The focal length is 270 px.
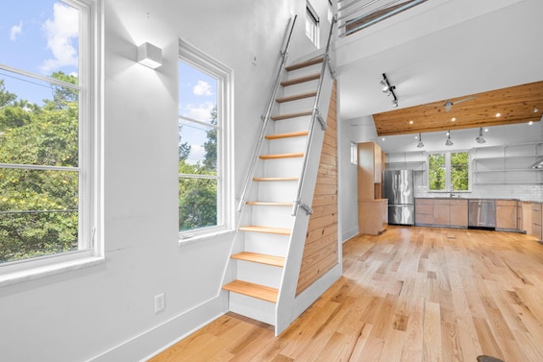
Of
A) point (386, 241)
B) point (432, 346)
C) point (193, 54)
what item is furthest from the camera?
point (386, 241)

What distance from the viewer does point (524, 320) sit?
2.30 meters

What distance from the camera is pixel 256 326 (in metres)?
2.24

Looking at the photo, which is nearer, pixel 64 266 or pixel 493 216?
pixel 64 266

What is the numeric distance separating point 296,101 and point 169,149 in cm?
180

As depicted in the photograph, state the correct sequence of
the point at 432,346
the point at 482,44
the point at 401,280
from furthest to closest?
the point at 401,280 > the point at 482,44 > the point at 432,346

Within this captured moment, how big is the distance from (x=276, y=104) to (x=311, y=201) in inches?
54.3

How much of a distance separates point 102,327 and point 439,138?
960cm

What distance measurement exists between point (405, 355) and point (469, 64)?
337cm

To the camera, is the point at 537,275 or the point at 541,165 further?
the point at 541,165

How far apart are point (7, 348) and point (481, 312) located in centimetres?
344

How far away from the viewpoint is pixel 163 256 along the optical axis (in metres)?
1.97

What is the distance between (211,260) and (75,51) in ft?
5.72

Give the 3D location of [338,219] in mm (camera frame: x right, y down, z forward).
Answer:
(879, 504, 3502)

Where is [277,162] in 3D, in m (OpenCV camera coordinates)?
(0.07, -0.20, 3.01)

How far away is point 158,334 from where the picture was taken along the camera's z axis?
190 cm

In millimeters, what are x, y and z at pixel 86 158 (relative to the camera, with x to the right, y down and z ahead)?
(-1098, -129, 1640)

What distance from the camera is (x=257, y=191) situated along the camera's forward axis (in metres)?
2.98

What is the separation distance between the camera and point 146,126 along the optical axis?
190 cm

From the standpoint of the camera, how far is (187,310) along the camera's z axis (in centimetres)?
213

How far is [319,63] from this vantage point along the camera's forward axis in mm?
3380

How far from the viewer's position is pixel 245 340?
204 centimetres

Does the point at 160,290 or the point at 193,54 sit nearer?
the point at 160,290
